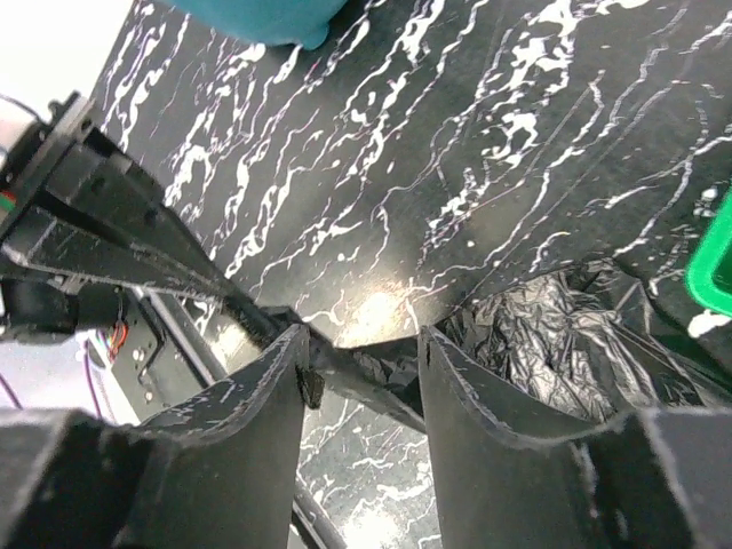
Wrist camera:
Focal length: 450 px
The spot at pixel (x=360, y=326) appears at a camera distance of 42.1 cm.
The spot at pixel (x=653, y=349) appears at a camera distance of 30.1 cm.
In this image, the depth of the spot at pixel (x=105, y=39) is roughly 61.7 cm.
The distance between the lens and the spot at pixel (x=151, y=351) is 55.3 cm.
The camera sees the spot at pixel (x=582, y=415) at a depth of 32.8 cm.
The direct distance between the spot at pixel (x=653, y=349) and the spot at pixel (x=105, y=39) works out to 74.9 cm.
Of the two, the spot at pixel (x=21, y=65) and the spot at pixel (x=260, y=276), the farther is the spot at pixel (x=21, y=65).
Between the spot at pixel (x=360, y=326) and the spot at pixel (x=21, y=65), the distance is 60.3 cm.
